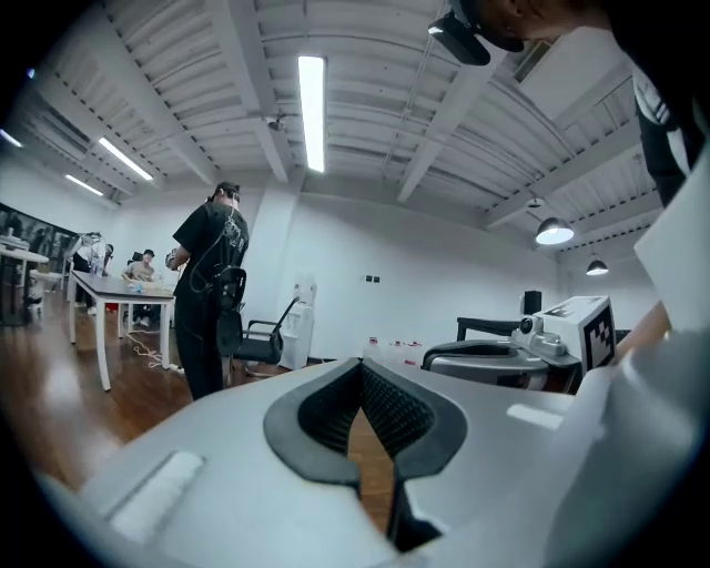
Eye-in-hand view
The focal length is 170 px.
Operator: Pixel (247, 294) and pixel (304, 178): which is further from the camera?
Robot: pixel (304, 178)
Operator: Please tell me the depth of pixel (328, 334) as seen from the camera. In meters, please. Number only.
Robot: 1.91
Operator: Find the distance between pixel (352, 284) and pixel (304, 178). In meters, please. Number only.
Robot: 1.62
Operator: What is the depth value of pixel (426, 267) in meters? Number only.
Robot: 2.08
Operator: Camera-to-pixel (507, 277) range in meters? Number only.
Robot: 2.12
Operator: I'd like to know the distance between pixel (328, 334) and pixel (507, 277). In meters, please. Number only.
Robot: 2.78
